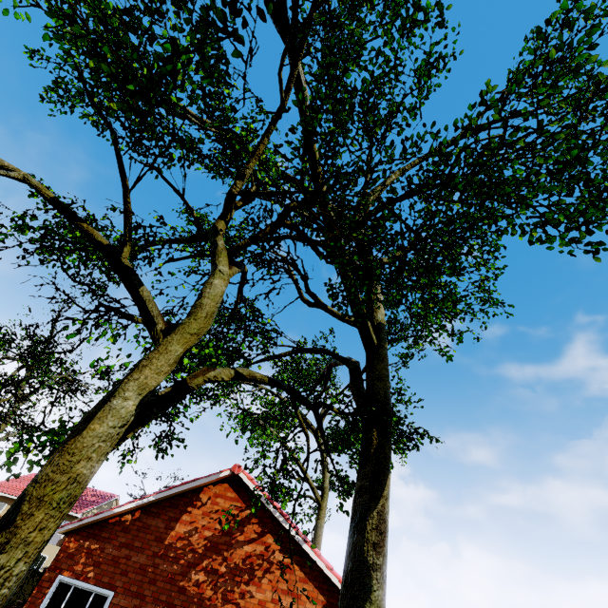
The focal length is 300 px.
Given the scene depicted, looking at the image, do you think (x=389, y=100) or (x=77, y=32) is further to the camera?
(x=389, y=100)

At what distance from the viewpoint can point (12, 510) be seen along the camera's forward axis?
2.26m

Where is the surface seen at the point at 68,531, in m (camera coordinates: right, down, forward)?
(-8.09, 7.83, 10.46)

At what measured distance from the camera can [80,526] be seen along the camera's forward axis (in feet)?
34.4

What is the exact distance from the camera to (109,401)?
2939 millimetres

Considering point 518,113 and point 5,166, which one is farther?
point 518,113

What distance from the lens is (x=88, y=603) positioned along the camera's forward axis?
920 cm

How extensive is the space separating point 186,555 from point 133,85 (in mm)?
12706

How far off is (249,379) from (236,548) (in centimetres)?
872

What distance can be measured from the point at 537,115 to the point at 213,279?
28.5 ft

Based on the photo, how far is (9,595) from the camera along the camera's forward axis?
6.95 feet

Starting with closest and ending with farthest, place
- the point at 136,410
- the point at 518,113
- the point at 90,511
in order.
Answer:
1. the point at 136,410
2. the point at 518,113
3. the point at 90,511

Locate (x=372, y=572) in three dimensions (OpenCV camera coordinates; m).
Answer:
(1.28, 4.98, 5.64)

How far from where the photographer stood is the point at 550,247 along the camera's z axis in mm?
8539

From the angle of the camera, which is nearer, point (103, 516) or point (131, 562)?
point (131, 562)

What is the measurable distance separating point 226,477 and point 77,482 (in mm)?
10445

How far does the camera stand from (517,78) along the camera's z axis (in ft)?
22.4

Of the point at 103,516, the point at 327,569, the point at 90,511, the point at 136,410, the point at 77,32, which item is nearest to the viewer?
the point at 136,410

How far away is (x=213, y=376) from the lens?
13.9ft

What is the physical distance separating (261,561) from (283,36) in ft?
48.2

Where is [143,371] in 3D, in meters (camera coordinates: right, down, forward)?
(-1.71, 0.72, 3.24)

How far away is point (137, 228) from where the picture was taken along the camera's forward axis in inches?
263

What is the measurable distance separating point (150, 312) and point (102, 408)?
4.76 ft
